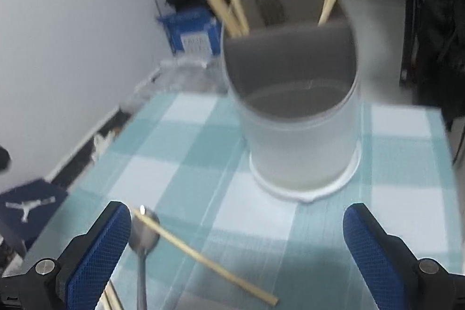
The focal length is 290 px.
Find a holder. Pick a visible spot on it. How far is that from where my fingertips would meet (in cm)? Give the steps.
Where the fingertips would meet: pixel (241, 204), depth: about 12.9 cm
Holder: pixel (301, 119), depth: about 19.9 cm
Ahead = object depth - fingertip depth = 19.9 - 12.9 = 7.0 cm
Right of the fingertips: about 4.2 cm
Down from the fingertips: about -4.0 cm
Distance = sqrt(ahead^2 + right^2 + down^2) = sqrt(7.0^2 + 4.2^2 + (-4.0)^2) = 9.1 cm
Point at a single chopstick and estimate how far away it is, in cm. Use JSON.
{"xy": [207, 262], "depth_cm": 22.8}
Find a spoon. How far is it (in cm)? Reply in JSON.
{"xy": [142, 269], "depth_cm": 23.5}
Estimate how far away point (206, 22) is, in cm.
128.7
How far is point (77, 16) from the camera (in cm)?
91.5
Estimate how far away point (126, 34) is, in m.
1.16
